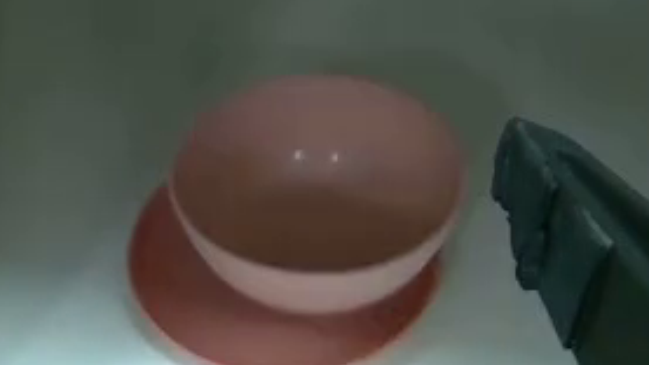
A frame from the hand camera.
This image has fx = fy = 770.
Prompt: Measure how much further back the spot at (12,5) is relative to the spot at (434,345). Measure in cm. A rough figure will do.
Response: Looks like 19 centimetres.

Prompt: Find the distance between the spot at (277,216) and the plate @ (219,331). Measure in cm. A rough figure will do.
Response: About 8 centimetres, straight-line.

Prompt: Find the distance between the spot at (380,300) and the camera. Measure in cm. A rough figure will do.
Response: It's 38 centimetres away.

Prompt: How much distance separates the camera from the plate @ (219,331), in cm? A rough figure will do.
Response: Roughly 37 centimetres from the viewpoint.

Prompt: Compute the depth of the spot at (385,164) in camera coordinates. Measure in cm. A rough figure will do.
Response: The spot at (385,164) sits about 41 centimetres away.

